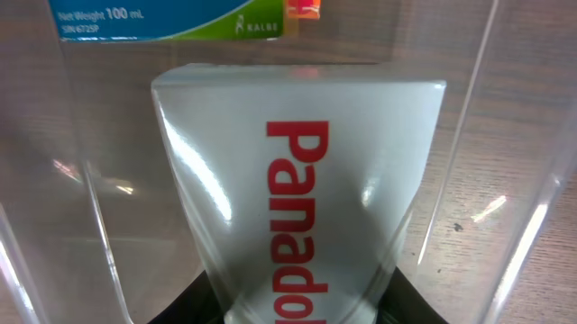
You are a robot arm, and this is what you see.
[request] Point <444, 265>: less than 40 centimeters from camera? Answer in JSON.
[reply] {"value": true}
[request] Point <510, 188>: less than 24 centimeters from camera? Answer in JSON.
[reply] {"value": true}
[request] Point <212, 51>: less than 8 centimeters from camera? Answer in JSON.
[reply] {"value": false}
